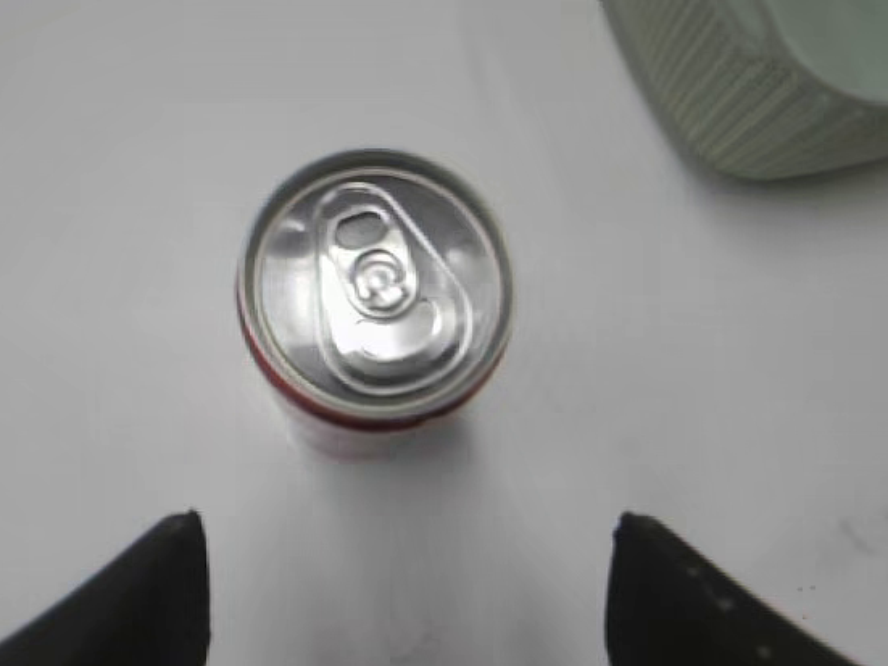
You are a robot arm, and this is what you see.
How far is the basket @ (777, 89) from where the fingertips are? Round it. It measures 25 centimetres.
Would the cola @ (376, 294) remain out ahead of the end effector after it moves 10 centimetres forward? True or false? false
Seen from my wrist camera, is the cola @ (376, 294) above or below my line, and how far? Round it. It's 2 centimetres up.
